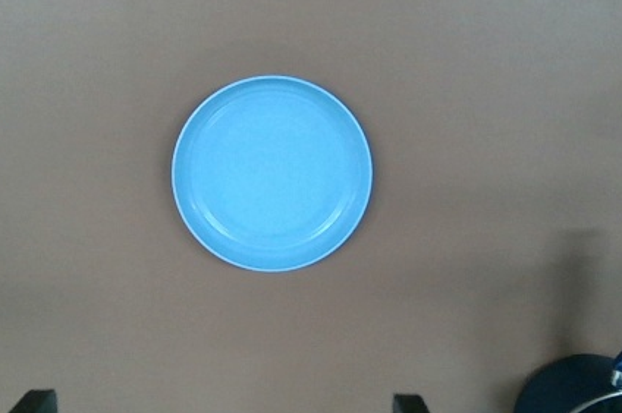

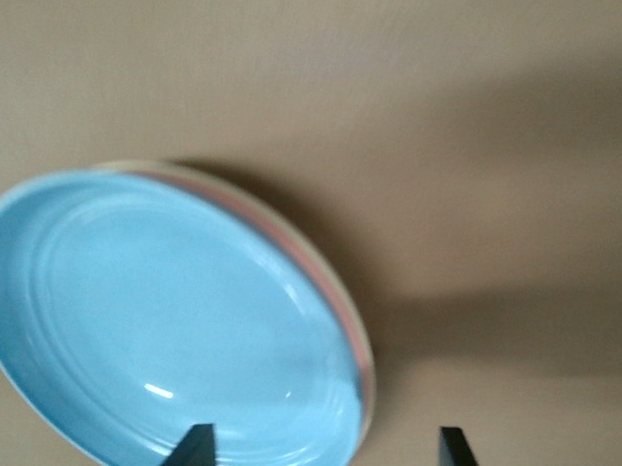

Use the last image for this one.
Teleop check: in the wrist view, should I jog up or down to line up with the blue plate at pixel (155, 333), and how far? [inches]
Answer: up: 0.7 inches
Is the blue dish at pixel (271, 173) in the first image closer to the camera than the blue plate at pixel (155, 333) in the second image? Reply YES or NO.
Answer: NO
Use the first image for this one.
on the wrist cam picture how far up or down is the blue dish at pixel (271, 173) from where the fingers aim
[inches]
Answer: up: 1.6 inches
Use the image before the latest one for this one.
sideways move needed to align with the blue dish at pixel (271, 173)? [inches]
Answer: right: 0.8 inches
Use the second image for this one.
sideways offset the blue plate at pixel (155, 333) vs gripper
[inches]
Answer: left: 3.9 inches
